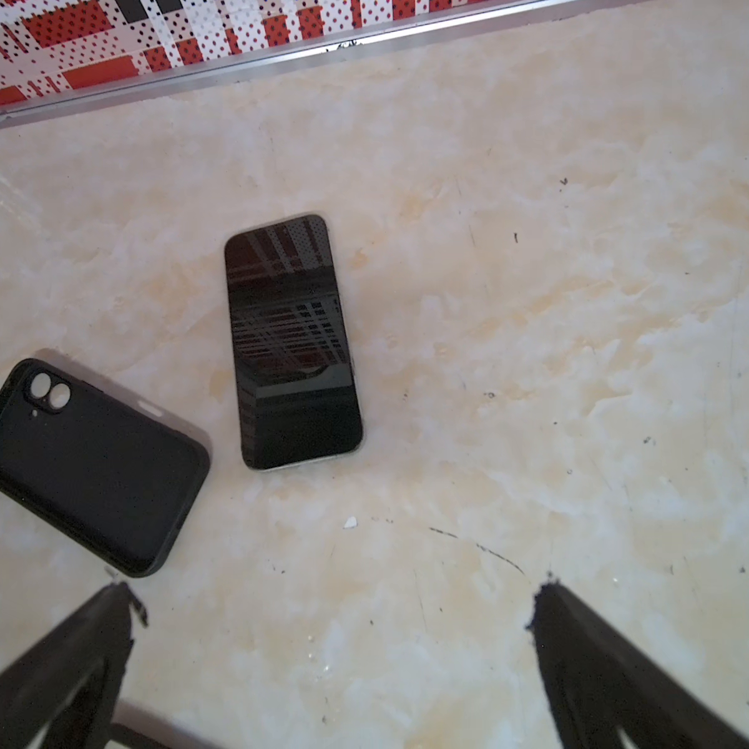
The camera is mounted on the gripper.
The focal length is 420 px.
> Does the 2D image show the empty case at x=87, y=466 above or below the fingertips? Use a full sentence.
In the 2D image, the empty case at x=87, y=466 is above the fingertips.
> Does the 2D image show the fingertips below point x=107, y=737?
No.
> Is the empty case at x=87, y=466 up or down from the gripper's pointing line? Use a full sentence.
To aim directly at the empty case at x=87, y=466, the end effector must shift, in its own frame, down.
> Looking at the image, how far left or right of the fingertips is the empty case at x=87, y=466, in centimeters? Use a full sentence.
Taken left-right from the claw, the empty case at x=87, y=466 is located 14.6 centimeters left.
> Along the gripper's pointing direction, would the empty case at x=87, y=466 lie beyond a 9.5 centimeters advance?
yes
